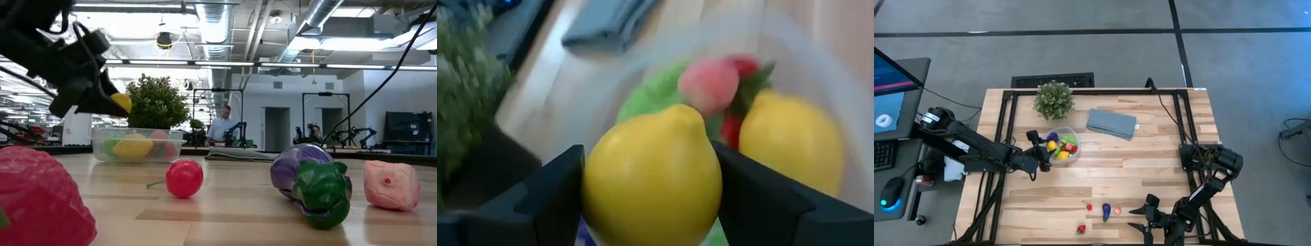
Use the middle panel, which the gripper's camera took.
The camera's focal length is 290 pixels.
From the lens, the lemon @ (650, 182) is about 77 mm away.
